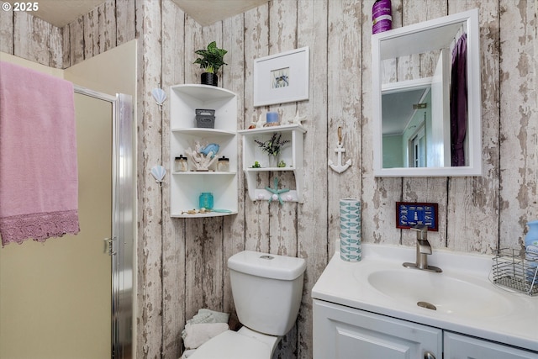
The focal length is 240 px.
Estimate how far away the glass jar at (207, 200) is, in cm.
157.4
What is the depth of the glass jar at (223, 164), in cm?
153.1
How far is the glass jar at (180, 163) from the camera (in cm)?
142.4
